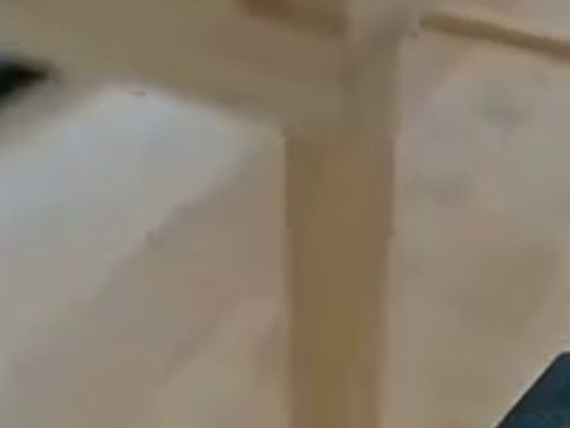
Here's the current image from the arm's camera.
distance from camera to pixel (406, 383)? [cm] 27.9cm
distance from camera to pixel (320, 261)? [cm] 14.3cm
distance from camera to pixel (560, 212)? [cm] 35.5cm
distance from camera to pixel (275, 415)? [cm] 27.3cm
